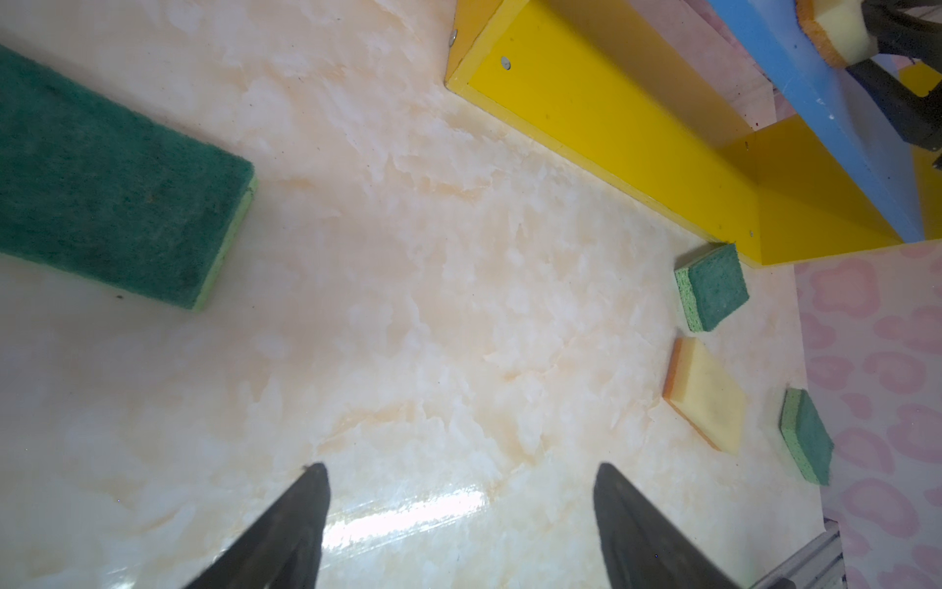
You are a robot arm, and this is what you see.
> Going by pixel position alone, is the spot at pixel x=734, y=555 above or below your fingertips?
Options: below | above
below
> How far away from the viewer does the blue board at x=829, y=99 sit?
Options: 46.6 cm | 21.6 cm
21.6 cm
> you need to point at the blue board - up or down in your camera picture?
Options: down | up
up
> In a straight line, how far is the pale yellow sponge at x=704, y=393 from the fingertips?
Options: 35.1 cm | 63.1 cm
35.1 cm
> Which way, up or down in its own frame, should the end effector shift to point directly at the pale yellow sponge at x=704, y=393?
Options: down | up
down
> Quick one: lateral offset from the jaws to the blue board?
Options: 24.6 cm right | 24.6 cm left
24.6 cm right
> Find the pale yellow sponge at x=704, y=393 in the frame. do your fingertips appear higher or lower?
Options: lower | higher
lower
